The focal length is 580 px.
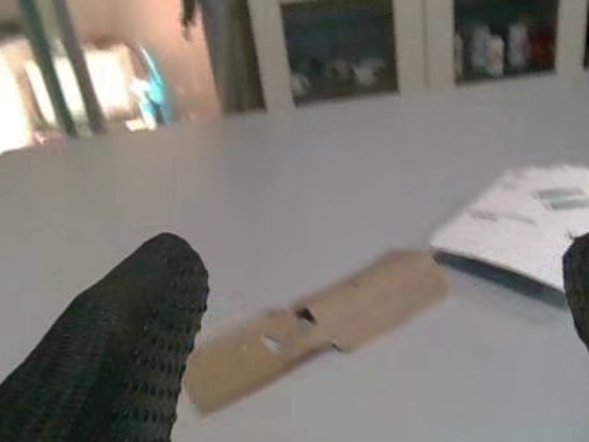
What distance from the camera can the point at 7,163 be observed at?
0.71m

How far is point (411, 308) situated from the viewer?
0.33 metres

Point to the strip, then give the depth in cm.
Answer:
(307,323), 32.0 cm

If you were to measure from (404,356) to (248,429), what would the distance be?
8.6 centimetres

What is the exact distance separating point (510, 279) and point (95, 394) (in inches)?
12.16

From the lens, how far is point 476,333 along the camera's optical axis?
0.30 m

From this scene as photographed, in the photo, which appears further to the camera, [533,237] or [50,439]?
[533,237]

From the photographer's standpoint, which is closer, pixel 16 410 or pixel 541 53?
pixel 16 410

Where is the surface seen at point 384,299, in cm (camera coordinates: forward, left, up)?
(33.0, -5.2, -4.5)

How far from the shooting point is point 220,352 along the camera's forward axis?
313 mm

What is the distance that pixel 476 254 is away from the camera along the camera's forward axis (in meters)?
0.34

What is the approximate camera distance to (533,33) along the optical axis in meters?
1.16

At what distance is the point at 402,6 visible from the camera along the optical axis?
42.79 inches

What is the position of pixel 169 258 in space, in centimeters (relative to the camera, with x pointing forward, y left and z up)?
(9.3, 2.0, -0.6)

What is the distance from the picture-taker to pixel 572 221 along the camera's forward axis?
0.34 meters

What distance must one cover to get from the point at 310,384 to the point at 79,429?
0.23 meters

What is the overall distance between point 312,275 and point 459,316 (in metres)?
0.10

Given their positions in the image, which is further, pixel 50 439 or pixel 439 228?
pixel 439 228
